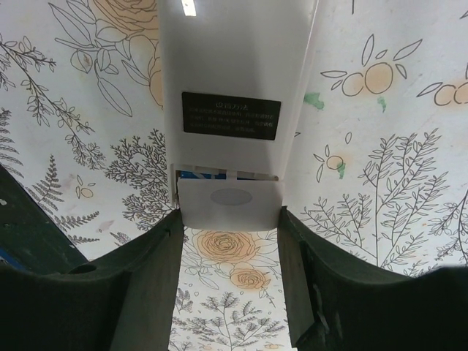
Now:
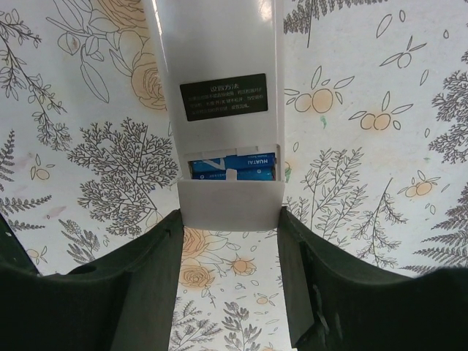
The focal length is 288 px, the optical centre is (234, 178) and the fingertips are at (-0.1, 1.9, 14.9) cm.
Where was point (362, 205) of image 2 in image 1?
[441, 196]
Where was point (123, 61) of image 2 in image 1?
[138, 71]
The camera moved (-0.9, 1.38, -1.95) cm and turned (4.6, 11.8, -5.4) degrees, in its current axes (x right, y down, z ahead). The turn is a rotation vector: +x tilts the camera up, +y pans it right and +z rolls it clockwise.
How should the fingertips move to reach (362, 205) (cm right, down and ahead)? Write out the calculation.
Match in image 1: (441, 196)
Lens distortion: small
Corrected for the turn = (441, 196) rotated by (-4.6, -11.8, 5.4) degrees = (360, 231)
Disparity in y = 231 - 205 = 26 px
Pixels from centre = 231 - 178 = 53 px
Depth = (focal length · move down - pixels from centre · move ahead) / disparity = (288 · 1.38 - 53 · (-1.95)) / 26 = (397.44 - (-103.35)) / 26 = 500.79 / 26 = 19.3 cm
Right of the camera = (x - centre x) · depth / focal length = (362 - 234) · 19.3 / 288 = 8.6 cm
Down from the camera = (y - centre y) · depth / focal length = (205 - 178) · 19.3 / 288 = 1.8 cm
From the fingertips = (right, down, depth) - fingertips = (8.6, 1.8, 19.3) - (-0.1, 1.9, 14.9) = (8.7, -0.1, 4.4) cm
Between the fingers? no
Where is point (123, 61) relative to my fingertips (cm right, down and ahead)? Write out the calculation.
Match in image 1: (138, 71)
Lens distortion: small
Corrected for the turn = (138, 71) rotated by (-4.6, -11.8, 5.4) degrees = (81, 76)
Disparity in x = 81 - 123 = -42 px
Pixels from centre = 81 - 234 = -153 px
Depth = (focal length · move right - pixels from centre · move ahead) / disparity = (288 · (-0.9) - (-153) · (-1.95)) / (-42) = (-259.2 - 298.35) / (-42) = -557.55 / (-42) = 13.3 cm
Right of the camera = (x - centre x) · depth / focal length = (123 - 234) · 13.3 / 288 = -5.1 cm
Down from the camera = (y - centre y) · depth / focal length = (61 - 178) · 13.3 / 288 = -5.4 cm
From the fingertips = (right, down, depth) - fingertips = (-5.1, -5.4, 13.3) - (-0.1, 1.9, 14.9) = (-5.0, -7.3, -1.6) cm
Between the fingers? no
